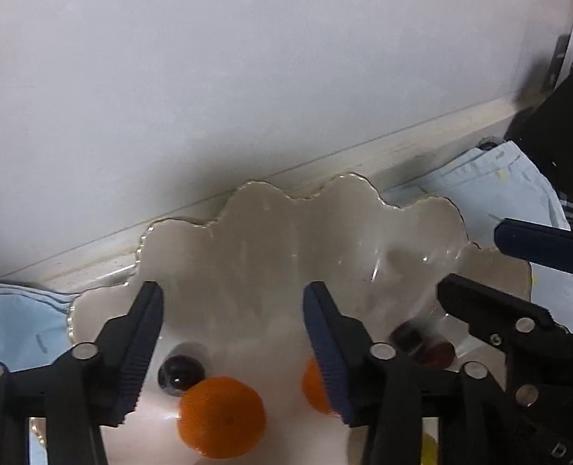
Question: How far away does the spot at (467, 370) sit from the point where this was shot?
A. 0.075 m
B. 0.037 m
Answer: A

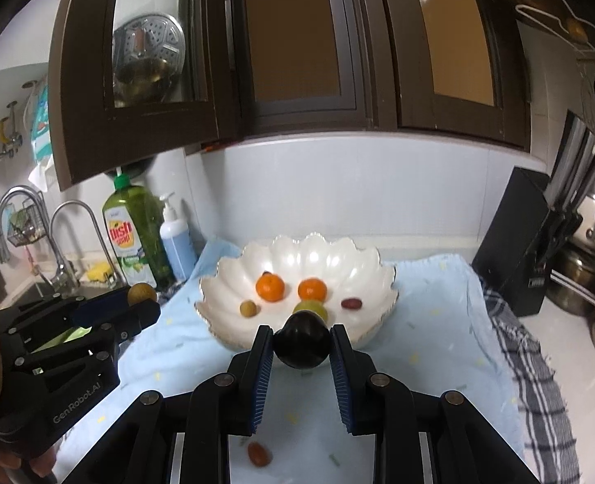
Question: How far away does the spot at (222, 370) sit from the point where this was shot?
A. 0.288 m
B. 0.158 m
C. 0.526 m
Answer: A

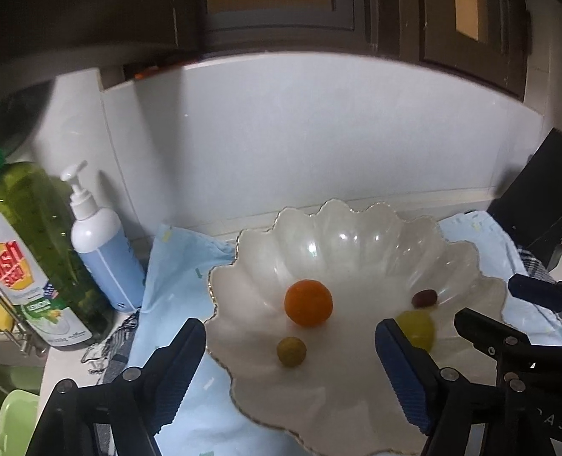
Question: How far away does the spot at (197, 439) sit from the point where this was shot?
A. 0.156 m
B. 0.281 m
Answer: A

